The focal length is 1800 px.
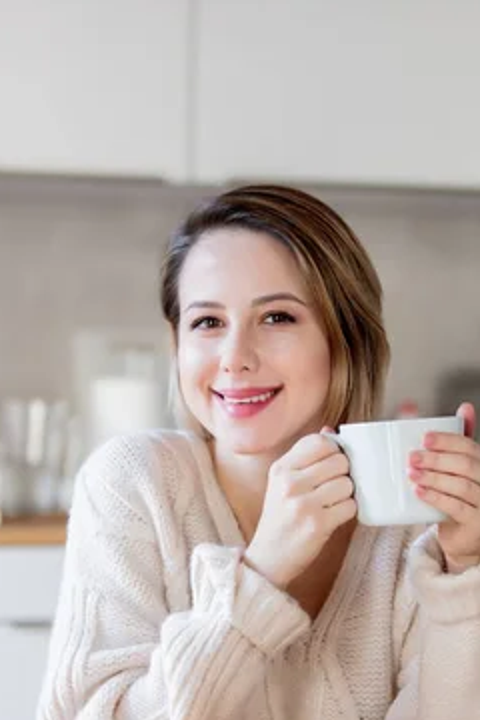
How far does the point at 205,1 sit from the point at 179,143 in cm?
27

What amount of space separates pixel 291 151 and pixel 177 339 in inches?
62.7

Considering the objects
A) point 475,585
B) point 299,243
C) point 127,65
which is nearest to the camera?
point 475,585

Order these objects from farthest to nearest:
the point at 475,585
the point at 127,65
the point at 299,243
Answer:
the point at 127,65, the point at 299,243, the point at 475,585

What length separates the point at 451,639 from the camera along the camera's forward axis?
149 centimetres

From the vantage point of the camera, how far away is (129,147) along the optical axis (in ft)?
11.0

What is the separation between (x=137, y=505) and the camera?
5.70ft

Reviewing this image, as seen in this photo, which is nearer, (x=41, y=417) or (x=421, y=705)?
(x=421, y=705)

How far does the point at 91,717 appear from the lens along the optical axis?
1.50 metres

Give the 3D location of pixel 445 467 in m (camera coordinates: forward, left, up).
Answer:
(1.34, -0.15, -0.08)

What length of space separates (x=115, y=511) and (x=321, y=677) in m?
0.27

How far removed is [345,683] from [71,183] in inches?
77.6

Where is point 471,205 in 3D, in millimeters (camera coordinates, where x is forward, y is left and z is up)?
(3725, -479, 322)

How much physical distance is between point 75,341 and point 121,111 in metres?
0.53

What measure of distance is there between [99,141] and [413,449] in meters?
2.10

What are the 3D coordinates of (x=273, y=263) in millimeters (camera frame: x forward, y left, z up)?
(1774, -33, 96)

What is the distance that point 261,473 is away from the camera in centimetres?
180

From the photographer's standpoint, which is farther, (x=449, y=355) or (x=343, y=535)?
(x=449, y=355)

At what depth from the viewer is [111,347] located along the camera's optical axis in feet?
12.0

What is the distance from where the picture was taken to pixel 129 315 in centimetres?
366

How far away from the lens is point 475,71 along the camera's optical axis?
11.5 feet

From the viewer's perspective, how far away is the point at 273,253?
1.78 metres

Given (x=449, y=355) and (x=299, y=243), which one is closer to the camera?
(x=299, y=243)
